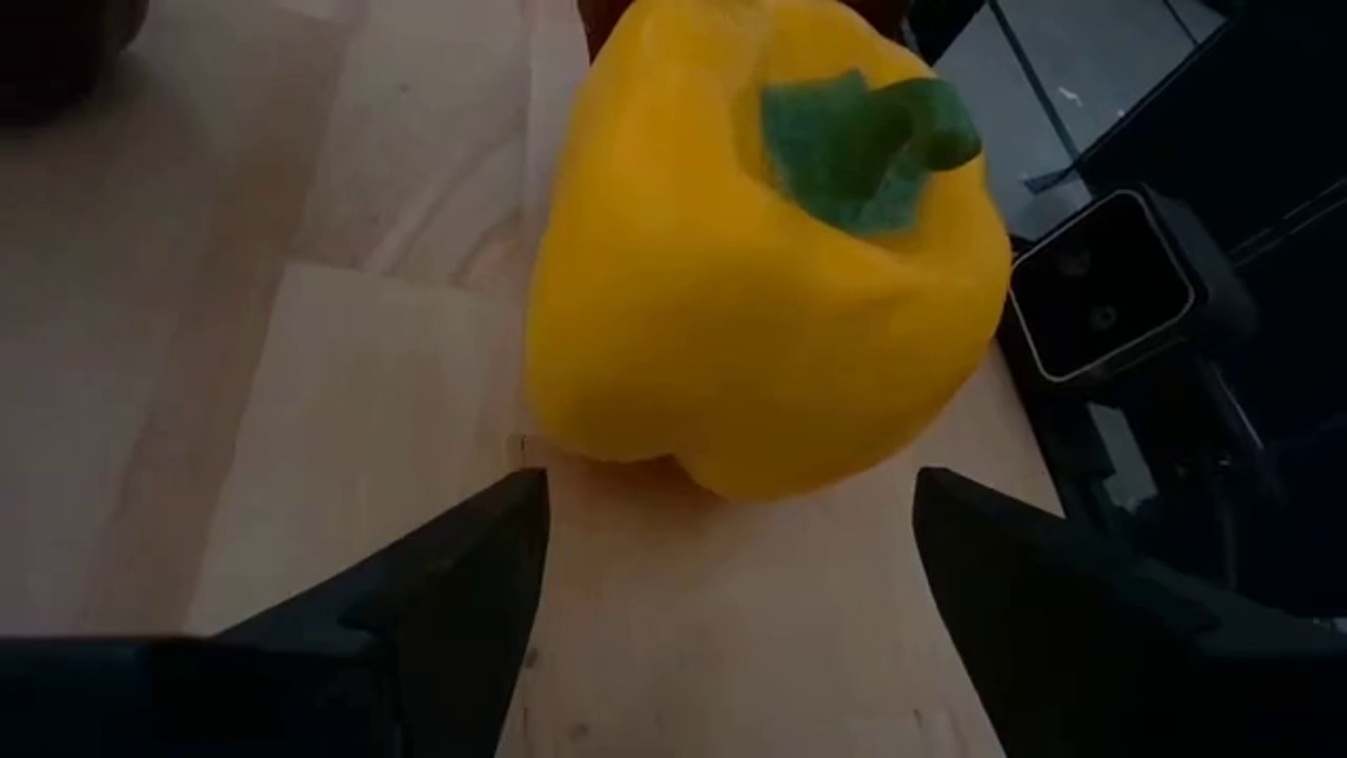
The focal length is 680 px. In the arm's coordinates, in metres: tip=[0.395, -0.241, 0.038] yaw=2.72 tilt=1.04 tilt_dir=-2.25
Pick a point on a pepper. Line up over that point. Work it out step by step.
Pepper: pixel (758, 253)
Spot straight below the gripper: (665, 573)
Gap right in the image: about -0.015 m (measured parallel to the ground, though from here the point appears right of the landing spot)
Gap up in the image: about 0.015 m
Image right, in the arm's axes = (cos(yaw), sin(yaw)) = (cos(2.72), sin(2.72)) = (-0.912, 0.409)
Image up, in the arm's axes = (-sin(yaw), cos(yaw)) = (-0.409, -0.912)
Move = gap right * image right + gap up * image up = -0.015 * (-0.912, 0.409) + 0.015 * (-0.409, -0.912) = (0.008, -0.020) m
Goal = tip + move = (0.395, -0.241) + (0.008, -0.020) = (0.403, -0.261) m
Distance to move = sqrt(0.008^2 + (-0.020)^2) = 0.022 m
Lined up before the move (within 0.02 m)? 0.022 >= 0.02, so no
